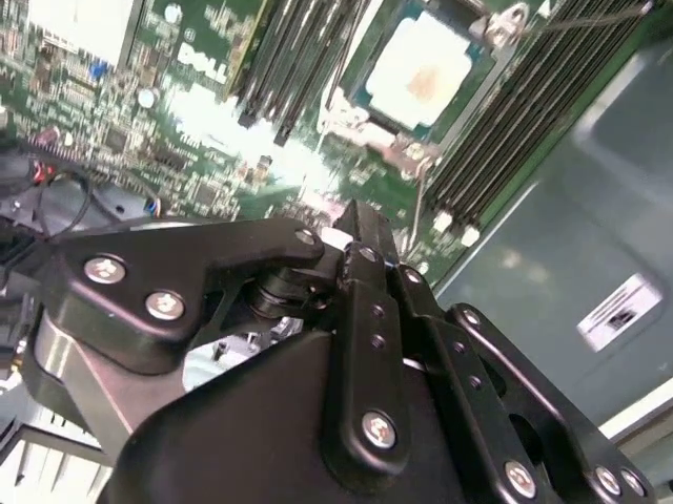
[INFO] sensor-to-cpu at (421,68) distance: 21.0 centimetres
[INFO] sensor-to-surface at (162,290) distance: 7.2 centimetres
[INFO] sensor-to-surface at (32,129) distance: 23.9 centimetres
